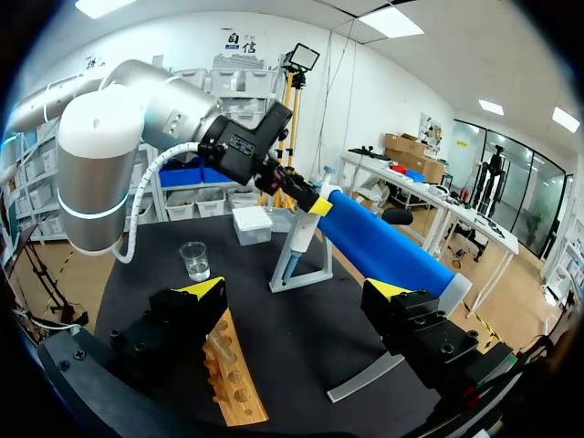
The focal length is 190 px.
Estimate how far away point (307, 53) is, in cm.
121.1
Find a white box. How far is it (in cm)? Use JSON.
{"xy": [252, 224], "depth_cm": 57.1}
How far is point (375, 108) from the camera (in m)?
2.63
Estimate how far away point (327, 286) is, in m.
0.45
